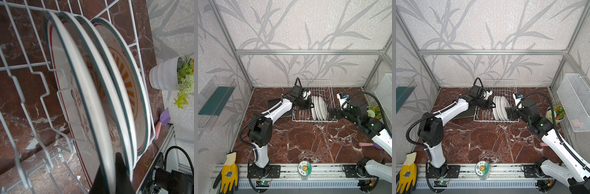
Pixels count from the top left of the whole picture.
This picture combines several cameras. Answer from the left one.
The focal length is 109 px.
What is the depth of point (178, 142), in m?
0.70
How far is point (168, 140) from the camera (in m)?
0.61
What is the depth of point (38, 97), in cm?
19.5
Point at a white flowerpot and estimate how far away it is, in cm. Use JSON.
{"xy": [164, 75], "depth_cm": 42.5}
